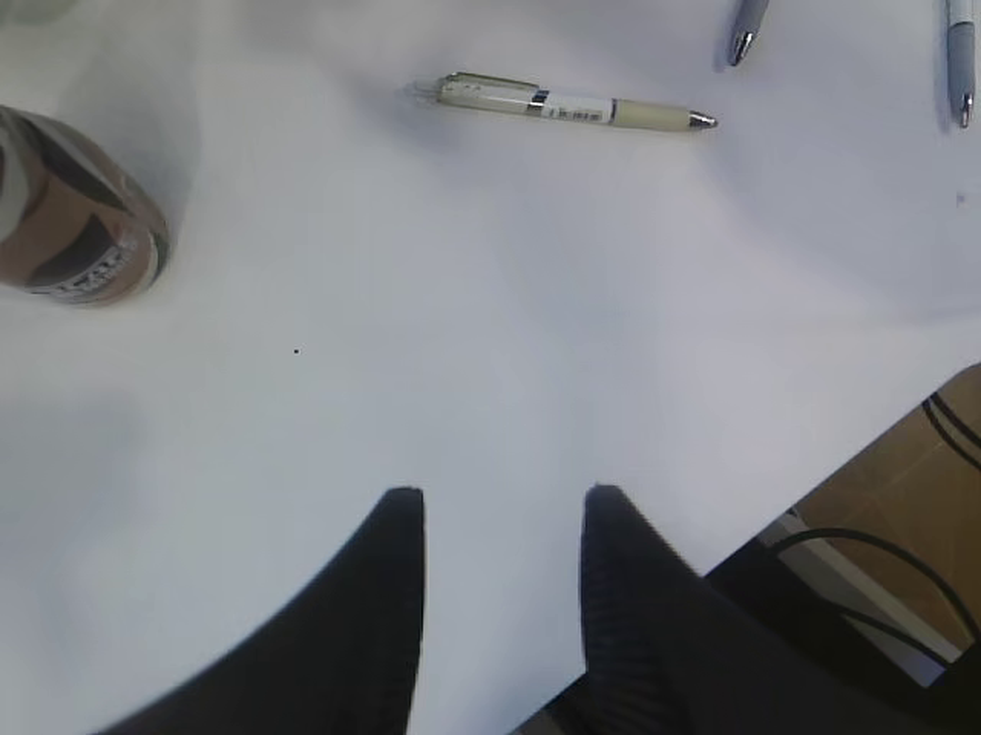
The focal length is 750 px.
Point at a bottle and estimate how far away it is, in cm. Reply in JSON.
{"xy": [83, 233], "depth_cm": 24.7}
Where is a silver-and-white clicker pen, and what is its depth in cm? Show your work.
Location: (462, 91)
Edge pixels: (424, 84), (717, 126)
Size in pixels = √((717 − 424)² + (126 − 84)²) = 296 px
True size ≈ 14.5 cm
Depth = focal length × true size ÷ size in pixels = 750 × 14.5 ÷ 296 = 36.7 cm
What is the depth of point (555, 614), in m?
0.35
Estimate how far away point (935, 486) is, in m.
1.30
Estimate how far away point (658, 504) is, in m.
0.36
